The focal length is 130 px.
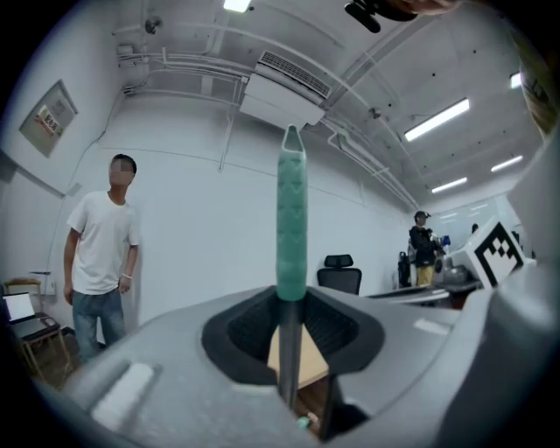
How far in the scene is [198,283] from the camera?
94.3cm

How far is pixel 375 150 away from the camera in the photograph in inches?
86.42

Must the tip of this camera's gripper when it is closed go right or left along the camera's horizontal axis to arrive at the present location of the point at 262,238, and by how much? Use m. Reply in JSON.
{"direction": "left", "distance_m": 0.248}

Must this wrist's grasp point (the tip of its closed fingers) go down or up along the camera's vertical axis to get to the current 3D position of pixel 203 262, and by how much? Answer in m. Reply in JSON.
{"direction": "down", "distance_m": 0.290}

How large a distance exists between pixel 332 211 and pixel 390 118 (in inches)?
84.31

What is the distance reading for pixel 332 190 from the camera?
2035mm

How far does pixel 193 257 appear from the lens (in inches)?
38.43

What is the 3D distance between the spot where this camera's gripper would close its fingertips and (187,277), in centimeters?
122.8

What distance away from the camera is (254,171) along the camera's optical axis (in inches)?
56.31

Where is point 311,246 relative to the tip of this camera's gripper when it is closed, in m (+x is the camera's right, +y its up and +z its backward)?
(0.302, -0.240, -1.475)

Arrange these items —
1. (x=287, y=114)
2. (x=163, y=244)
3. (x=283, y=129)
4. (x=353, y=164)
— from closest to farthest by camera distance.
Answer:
1. (x=163, y=244)
2. (x=287, y=114)
3. (x=283, y=129)
4. (x=353, y=164)

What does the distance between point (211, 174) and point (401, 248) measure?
471.2 centimetres

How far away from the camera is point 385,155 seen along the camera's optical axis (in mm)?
2333

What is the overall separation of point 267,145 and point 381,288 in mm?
3321

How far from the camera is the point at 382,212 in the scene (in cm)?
284.5

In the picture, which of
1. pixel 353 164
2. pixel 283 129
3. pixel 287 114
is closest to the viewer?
pixel 287 114

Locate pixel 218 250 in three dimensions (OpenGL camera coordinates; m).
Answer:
(-0.604, -0.254, -1.092)

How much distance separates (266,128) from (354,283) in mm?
2335

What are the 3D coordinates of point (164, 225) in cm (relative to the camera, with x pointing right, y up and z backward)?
(-104.8, -2.5, -89.8)

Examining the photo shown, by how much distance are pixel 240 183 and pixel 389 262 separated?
136.52 inches

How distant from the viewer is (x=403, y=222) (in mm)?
3660

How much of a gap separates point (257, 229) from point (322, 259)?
2.987ft

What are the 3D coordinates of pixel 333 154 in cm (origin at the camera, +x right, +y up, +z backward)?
(93.8, 133.3, -233.1)

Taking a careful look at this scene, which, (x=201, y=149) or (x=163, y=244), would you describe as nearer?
(x=163, y=244)

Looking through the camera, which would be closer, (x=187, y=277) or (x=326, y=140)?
(x=187, y=277)

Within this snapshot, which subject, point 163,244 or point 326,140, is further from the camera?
point 326,140

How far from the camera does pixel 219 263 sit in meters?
1.070
